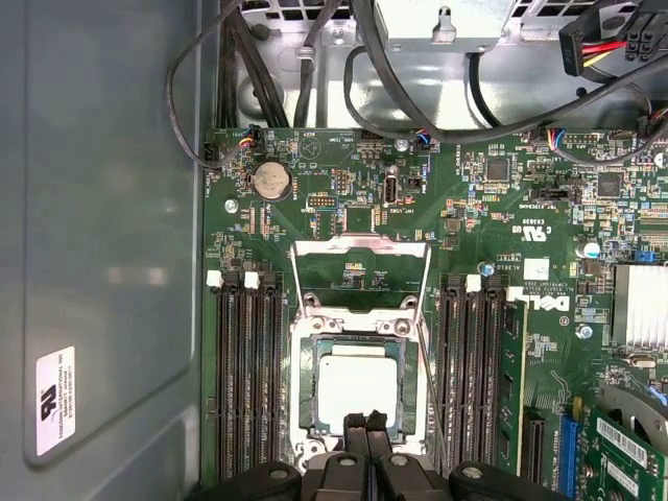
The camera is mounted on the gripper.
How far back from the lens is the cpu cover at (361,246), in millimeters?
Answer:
226 mm
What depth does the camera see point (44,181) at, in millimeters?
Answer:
122 mm
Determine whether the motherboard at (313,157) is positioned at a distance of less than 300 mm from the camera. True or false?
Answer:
true
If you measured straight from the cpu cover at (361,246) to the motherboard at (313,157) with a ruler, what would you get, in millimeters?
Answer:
56 mm
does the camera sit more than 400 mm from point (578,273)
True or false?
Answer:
false
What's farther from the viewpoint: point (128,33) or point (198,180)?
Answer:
point (198,180)
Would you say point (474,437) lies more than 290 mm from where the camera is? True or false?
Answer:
false
